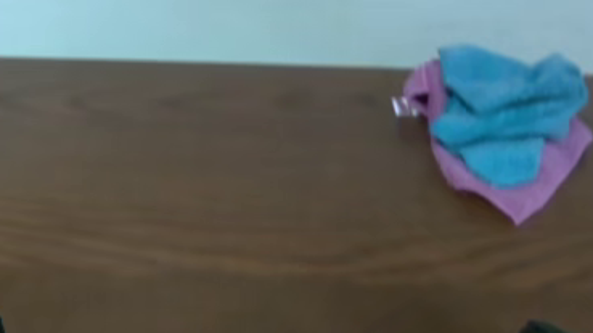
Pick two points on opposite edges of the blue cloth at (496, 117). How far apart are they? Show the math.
True size ≈ 12.4 cm
Opposite edges: (445, 112), (568, 125)
Apparent size = √((568 - 445)² + (125 - 112)²) = 124 px
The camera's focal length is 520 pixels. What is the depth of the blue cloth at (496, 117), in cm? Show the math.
Distance = focal length × true size / apparent size = 520 × 12.4 / 124 = 52.0 cm
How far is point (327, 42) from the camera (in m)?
0.66
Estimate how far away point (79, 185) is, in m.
0.49
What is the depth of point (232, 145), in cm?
53.6
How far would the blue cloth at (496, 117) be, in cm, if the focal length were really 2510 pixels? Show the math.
Distance = focal length × true size / apparent size = 2510 × 12.4 / 124 = 251.0 cm
